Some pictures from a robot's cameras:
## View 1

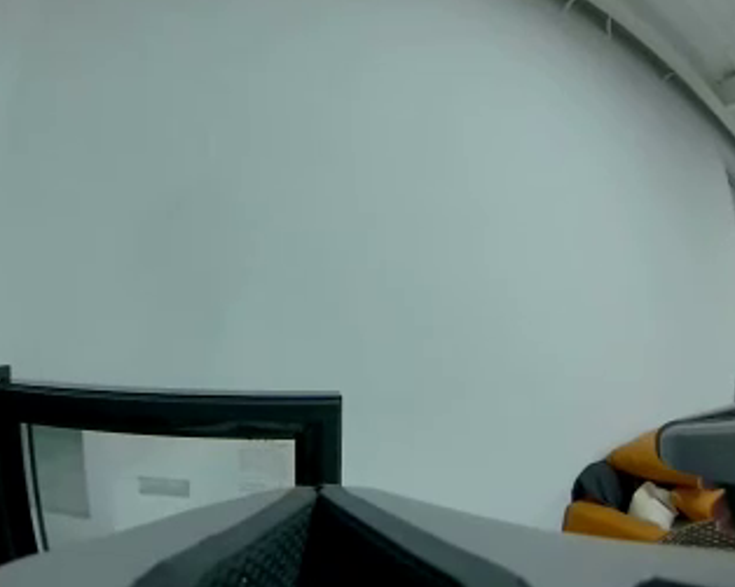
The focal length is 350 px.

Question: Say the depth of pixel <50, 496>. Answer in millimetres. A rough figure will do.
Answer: 256 millimetres

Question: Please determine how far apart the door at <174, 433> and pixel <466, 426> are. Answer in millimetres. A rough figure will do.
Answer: 793 millimetres

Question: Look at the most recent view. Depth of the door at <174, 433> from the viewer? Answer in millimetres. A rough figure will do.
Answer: 283 millimetres

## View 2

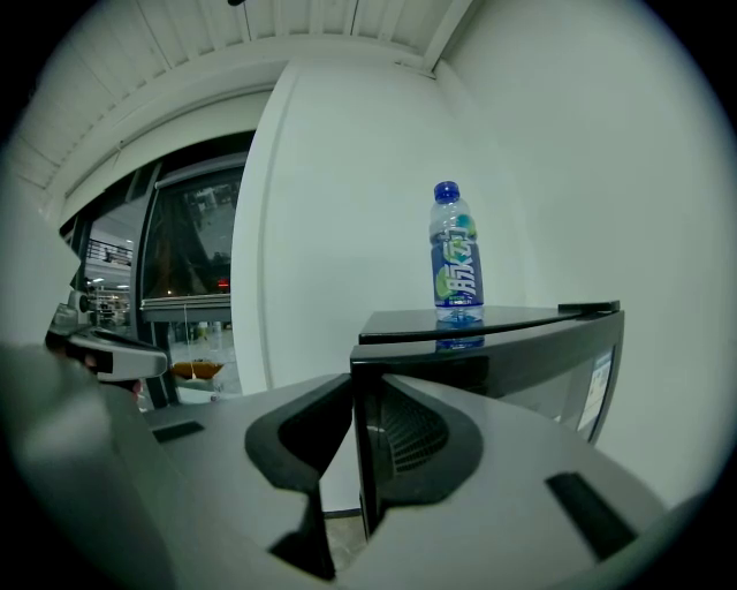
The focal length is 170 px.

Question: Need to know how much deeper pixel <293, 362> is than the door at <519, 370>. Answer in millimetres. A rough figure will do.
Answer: 371 millimetres

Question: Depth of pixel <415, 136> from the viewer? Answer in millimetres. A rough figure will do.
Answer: 617 millimetres

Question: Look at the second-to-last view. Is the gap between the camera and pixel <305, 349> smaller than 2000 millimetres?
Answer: Yes

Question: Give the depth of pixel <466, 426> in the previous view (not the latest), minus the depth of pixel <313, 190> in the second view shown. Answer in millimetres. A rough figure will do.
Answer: 372 millimetres

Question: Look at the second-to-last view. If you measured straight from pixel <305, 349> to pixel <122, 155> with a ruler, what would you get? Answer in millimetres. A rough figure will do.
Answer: 603 millimetres

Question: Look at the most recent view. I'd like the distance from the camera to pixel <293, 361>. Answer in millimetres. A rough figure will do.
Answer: 488 millimetres

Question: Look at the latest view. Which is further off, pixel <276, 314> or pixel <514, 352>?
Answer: Pixel <276, 314>

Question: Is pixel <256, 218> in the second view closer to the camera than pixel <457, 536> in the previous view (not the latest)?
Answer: No

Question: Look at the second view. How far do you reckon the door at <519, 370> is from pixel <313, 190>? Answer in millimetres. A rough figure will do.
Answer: 666 millimetres

